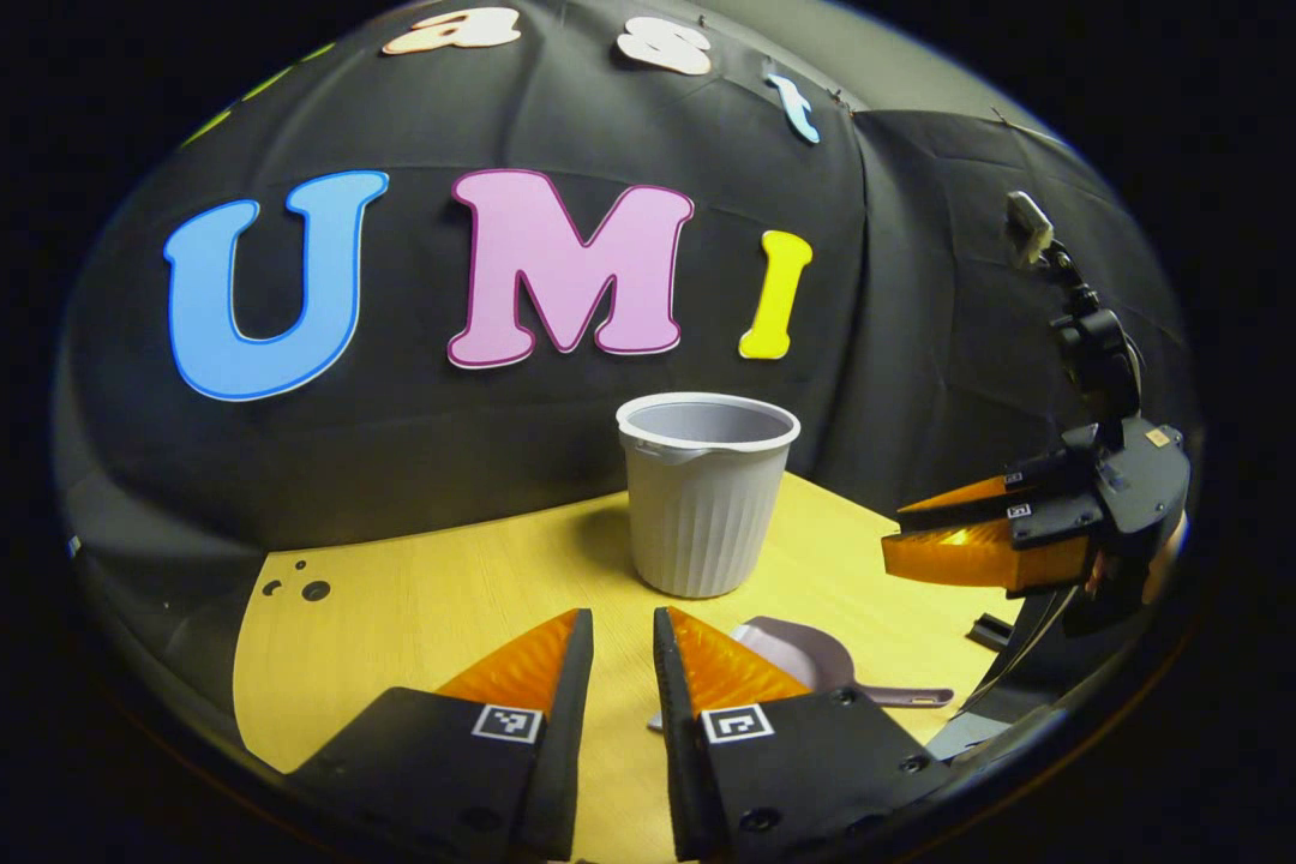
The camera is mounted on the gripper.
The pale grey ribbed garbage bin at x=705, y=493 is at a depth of 41 centimeters.
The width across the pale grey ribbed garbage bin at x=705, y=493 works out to 18 centimeters.
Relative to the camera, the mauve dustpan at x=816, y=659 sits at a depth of 33 centimeters.
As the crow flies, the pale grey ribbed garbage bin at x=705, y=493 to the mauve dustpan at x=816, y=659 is 27 centimeters.
